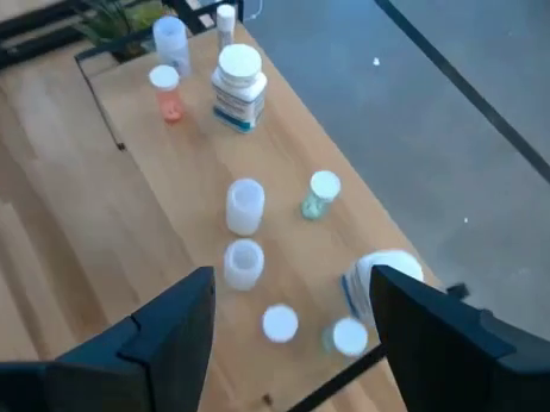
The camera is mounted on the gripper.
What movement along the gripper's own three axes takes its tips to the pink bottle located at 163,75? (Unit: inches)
4.1 inches left, 2.0 inches up and 11.4 inches forward, relative to the hand.
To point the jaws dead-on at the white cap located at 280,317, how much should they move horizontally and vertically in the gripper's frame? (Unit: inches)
The in-plane displacement from the gripper axis to the white cap located at 280,317 amounts to 0.1 inches right and 4.7 inches down.
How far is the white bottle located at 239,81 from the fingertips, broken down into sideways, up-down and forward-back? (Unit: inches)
1.3 inches left, 1.8 inches up and 10.8 inches forward, relative to the hand.
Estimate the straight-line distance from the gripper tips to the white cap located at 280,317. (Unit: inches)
I estimate 7.5 inches.
